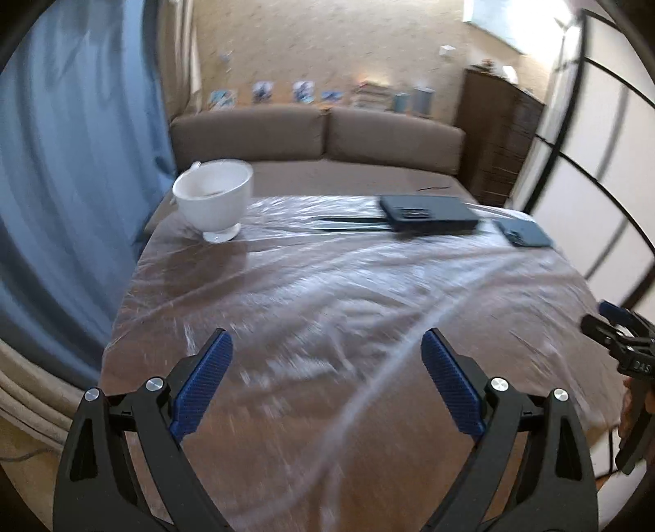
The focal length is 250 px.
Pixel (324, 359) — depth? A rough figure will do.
I'd say 7 in.
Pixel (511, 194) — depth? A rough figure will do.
I'd say 51 in.
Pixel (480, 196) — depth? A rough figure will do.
I'd say 56 in.
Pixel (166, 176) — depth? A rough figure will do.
I'd say 44 in.
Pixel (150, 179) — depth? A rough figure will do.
I'd say 37 in.
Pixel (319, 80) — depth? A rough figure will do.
I'd say 45 in.
